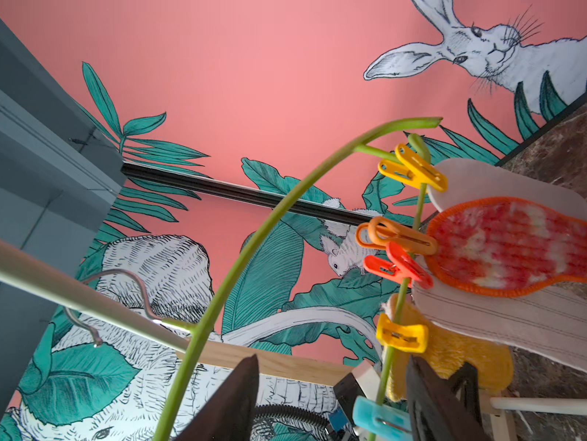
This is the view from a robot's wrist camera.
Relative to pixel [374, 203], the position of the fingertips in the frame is lower.
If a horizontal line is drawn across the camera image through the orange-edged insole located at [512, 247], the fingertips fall below it.
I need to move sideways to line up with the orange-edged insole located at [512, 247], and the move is 14.5 centimetres right.
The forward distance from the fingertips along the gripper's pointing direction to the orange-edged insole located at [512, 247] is 10.8 centimetres.
